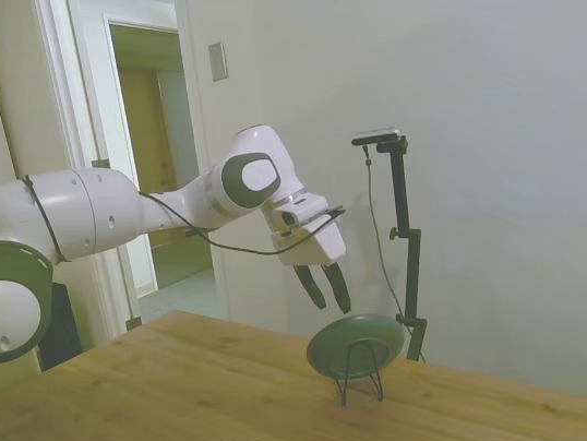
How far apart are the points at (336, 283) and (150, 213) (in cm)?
32.7
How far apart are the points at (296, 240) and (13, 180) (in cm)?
44.9
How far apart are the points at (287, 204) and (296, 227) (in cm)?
4.3
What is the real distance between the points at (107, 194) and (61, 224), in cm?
6.3
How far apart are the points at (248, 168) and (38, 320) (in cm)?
36.9
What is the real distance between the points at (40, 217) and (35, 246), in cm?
3.2
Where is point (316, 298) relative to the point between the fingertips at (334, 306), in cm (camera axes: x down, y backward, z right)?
-1.1, -3.4, -2.6
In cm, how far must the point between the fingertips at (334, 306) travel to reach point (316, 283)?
5.9
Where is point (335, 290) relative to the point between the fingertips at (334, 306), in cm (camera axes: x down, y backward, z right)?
-3.2, 6.0, -1.2
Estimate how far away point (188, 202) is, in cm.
72.3
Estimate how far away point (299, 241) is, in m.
0.744
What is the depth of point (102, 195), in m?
0.504
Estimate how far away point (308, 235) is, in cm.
70.3
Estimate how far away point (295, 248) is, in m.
0.766
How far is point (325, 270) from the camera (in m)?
0.718
